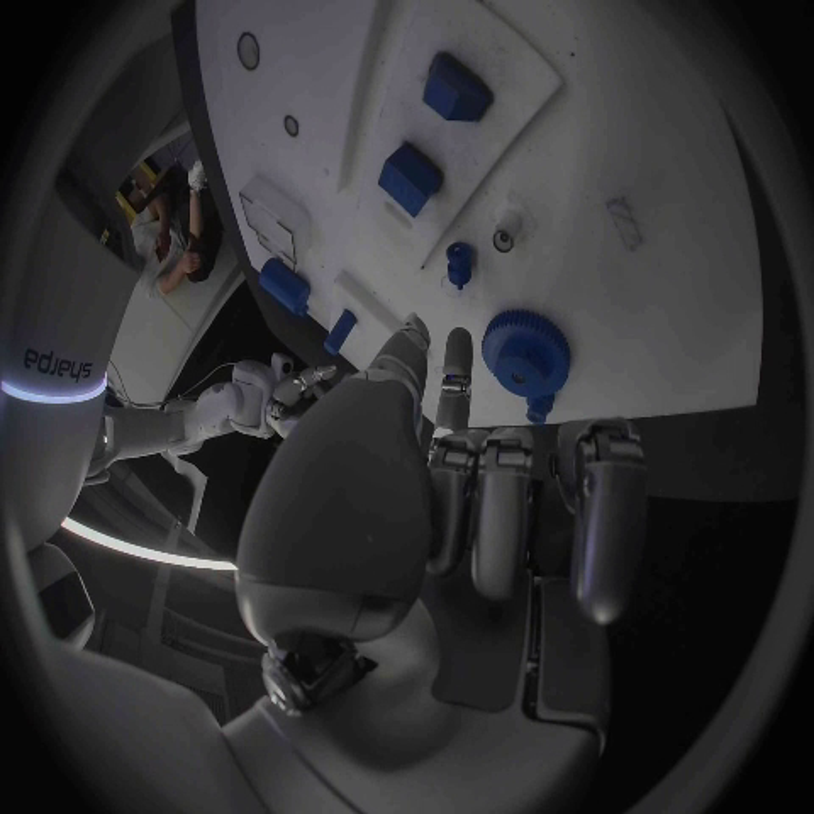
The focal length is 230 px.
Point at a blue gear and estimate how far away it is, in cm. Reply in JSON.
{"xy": [524, 351], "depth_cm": 12.5}
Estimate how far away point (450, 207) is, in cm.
9.3
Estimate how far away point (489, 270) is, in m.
0.12
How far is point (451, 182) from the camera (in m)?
0.08
